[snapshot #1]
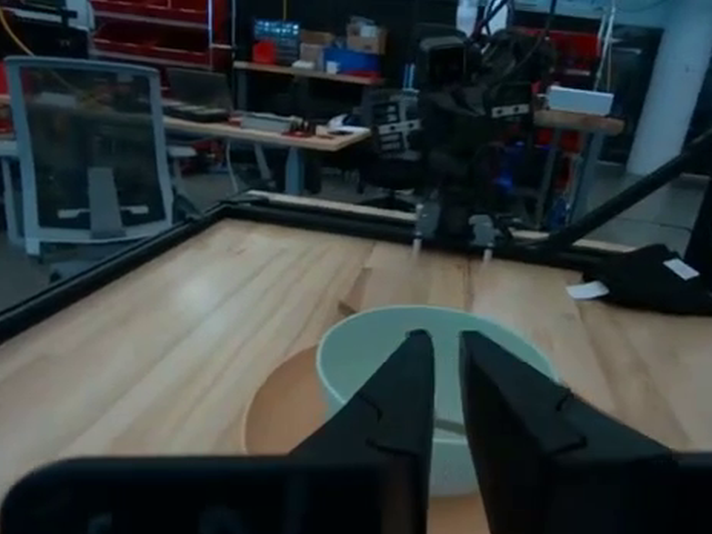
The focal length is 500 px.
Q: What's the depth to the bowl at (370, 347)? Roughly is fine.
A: 36 centimetres
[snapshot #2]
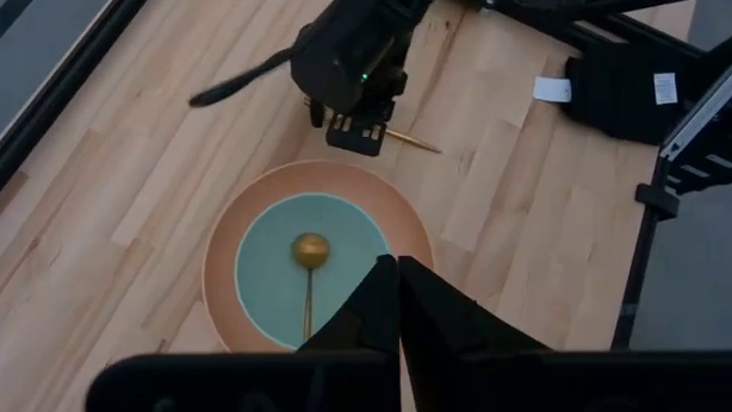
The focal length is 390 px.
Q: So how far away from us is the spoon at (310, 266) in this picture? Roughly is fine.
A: 43 centimetres
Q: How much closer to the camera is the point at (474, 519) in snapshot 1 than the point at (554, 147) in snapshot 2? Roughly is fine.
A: 24 centimetres
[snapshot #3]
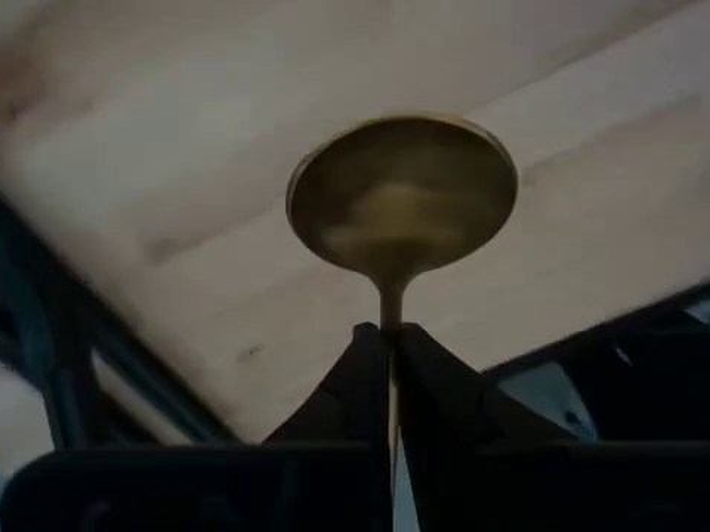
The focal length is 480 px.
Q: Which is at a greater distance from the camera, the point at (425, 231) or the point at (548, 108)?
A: the point at (548, 108)
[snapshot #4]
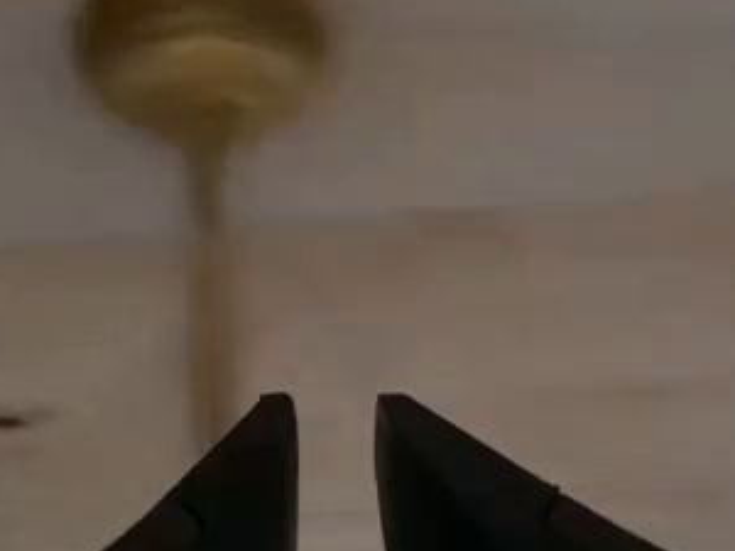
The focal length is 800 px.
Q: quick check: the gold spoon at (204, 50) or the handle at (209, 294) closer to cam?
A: the gold spoon
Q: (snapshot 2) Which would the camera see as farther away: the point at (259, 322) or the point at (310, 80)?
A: the point at (259, 322)
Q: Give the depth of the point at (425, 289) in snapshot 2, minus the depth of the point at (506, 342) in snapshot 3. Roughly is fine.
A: -28 centimetres
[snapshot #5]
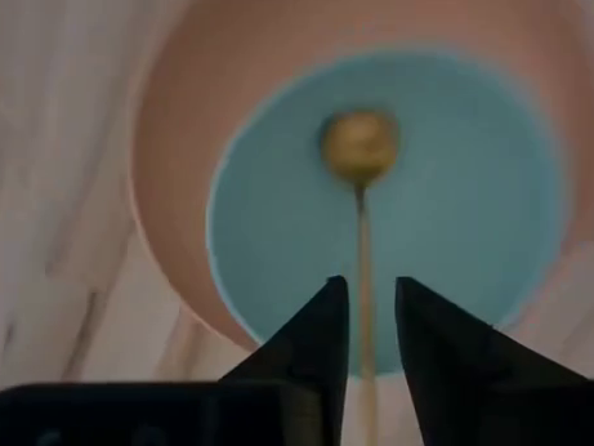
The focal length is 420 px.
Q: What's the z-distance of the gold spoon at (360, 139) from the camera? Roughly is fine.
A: 19 centimetres
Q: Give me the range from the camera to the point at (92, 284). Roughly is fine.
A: 26 centimetres
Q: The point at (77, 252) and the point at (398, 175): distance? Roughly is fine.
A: 19 centimetres
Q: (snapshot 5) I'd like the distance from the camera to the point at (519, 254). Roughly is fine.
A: 18 centimetres
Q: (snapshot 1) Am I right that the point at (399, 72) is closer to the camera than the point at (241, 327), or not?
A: nope
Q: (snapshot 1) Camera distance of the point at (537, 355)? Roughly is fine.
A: 32 centimetres
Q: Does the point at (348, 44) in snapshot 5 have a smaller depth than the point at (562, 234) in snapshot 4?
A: nope
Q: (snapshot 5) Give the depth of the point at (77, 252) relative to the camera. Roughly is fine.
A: 25 centimetres
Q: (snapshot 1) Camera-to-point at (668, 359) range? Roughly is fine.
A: 50 centimetres
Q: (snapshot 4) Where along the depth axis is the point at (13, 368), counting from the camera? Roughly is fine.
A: 17 centimetres
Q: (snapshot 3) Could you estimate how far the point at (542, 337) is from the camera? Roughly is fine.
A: 37 centimetres
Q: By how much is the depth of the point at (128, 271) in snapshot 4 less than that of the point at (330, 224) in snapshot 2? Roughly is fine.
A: 25 centimetres
